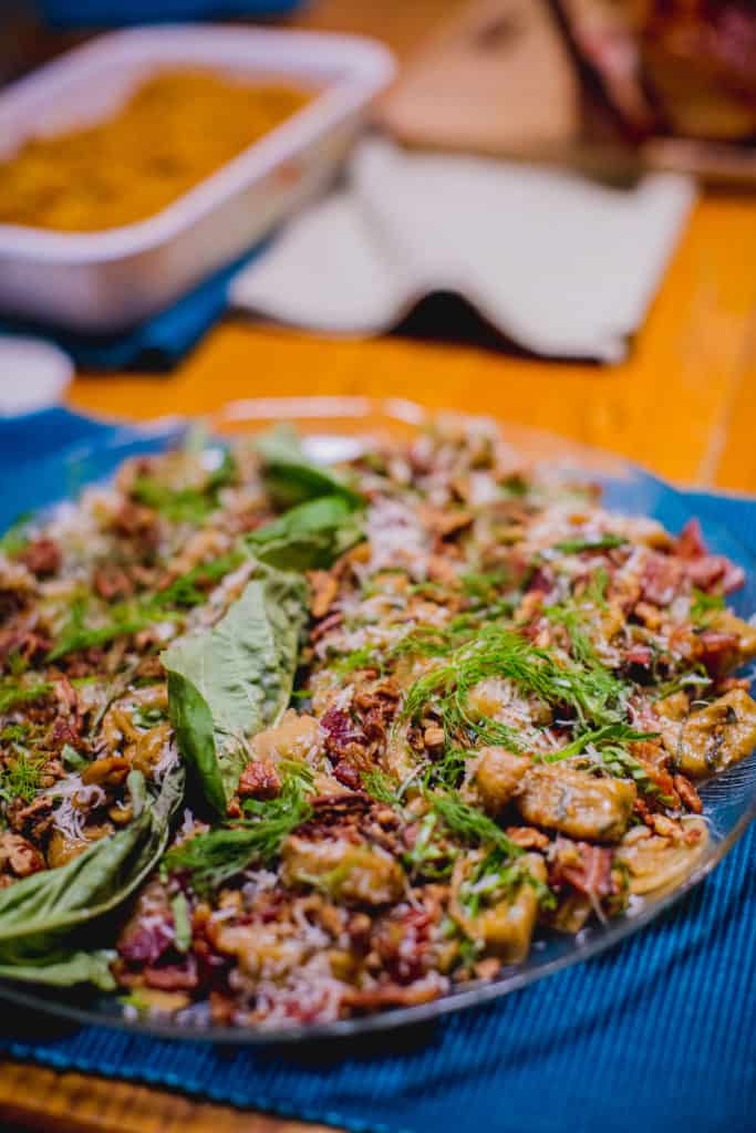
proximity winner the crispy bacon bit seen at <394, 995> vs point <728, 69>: The crispy bacon bit seen at <394, 995>.
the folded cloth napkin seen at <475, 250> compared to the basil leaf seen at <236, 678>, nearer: The basil leaf.
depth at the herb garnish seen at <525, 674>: 19 inches.
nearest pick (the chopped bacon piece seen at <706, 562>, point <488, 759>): Point <488, 759>.
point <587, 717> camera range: 18 inches.
